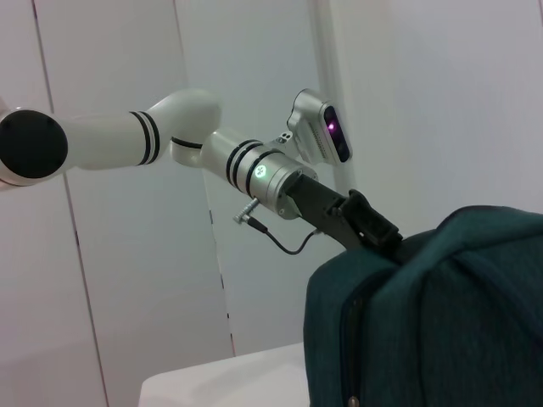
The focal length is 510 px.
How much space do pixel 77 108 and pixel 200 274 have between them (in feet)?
1.96

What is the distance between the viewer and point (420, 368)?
0.32m

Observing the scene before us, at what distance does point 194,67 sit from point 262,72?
7.67 inches

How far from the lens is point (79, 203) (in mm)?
1502

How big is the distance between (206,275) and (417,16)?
974 mm

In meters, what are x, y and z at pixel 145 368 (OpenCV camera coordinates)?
(-0.399, 0.495, 1.567)

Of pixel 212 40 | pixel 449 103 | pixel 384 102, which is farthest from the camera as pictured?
pixel 212 40

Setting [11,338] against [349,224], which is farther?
[11,338]

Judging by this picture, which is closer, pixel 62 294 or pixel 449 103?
pixel 449 103

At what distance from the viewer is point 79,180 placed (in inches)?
58.89

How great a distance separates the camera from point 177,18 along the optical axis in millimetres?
1454

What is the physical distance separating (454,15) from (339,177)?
70.0 cm

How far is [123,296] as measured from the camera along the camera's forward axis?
1540 mm

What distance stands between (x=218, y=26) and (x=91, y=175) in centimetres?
56.0

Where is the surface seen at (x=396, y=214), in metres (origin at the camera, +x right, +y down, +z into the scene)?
(0.261, 0.019, 1.123)

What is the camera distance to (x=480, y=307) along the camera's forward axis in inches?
12.19

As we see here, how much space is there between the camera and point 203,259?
1.56 meters

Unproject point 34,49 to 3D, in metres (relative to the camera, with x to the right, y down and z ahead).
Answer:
(-0.681, -0.437, 1.456)

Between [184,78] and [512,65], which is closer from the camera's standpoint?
[512,65]

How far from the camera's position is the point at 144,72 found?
1.49 meters

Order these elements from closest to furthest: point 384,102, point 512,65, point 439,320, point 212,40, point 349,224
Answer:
1. point 439,320
2. point 349,224
3. point 512,65
4. point 384,102
5. point 212,40

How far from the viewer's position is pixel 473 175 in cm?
82.4

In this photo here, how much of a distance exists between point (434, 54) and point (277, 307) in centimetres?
91.7
